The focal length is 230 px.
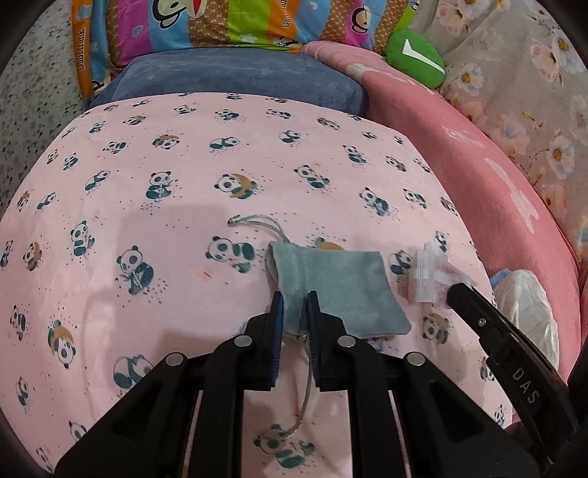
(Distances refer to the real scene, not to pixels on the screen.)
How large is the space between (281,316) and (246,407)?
0.067 metres

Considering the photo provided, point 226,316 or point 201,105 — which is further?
point 201,105

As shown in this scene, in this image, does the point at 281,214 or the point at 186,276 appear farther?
the point at 281,214

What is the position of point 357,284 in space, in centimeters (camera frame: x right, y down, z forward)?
(4.4, 3.2, 15.2)

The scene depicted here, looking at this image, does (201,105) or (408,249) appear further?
(201,105)

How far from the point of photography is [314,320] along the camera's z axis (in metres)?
0.092

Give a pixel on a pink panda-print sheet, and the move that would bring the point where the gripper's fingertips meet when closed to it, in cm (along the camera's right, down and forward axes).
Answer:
(184,221), offset (-8.6, -4.9, 3.1)

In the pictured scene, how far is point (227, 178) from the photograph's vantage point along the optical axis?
0.195 meters

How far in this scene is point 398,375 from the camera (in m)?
0.063

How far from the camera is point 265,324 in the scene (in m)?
0.089

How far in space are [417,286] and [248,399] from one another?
0.432 ft

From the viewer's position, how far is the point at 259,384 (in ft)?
0.212

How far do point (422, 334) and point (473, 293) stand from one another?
0.061 m

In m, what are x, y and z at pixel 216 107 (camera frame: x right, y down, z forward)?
(-0.112, -0.188, 0.271)

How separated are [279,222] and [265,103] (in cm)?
23.4

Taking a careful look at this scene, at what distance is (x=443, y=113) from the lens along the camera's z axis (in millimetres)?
482

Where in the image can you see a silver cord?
(254,223)

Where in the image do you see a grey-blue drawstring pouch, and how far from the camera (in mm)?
[338, 287], 146 mm

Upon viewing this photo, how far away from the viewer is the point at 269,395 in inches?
4.37

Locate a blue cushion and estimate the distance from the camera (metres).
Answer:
(239, 77), 0.411 metres

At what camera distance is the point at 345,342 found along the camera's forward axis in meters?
0.075

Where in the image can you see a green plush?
(415, 55)
